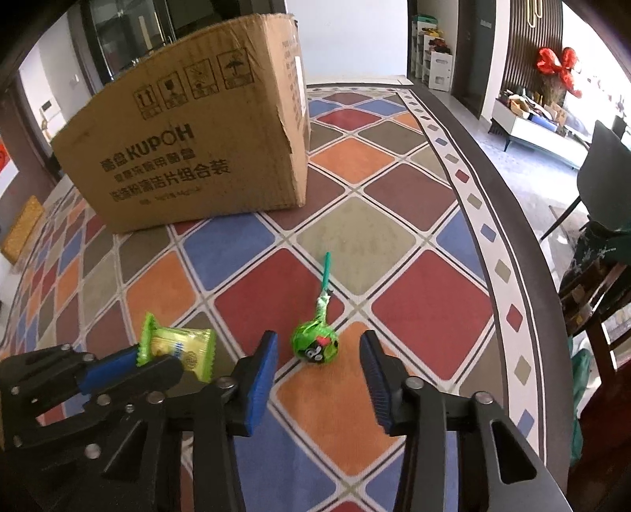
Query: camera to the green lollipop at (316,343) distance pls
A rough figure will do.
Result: Roughly 4 inches
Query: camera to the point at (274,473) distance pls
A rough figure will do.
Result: Roughly 4 inches
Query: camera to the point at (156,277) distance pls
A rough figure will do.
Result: Roughly 7 inches
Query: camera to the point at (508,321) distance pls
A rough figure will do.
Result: Roughly 5 inches
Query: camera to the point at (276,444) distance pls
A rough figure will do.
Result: Roughly 4 inches
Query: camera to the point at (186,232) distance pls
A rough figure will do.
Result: Roughly 8 inches
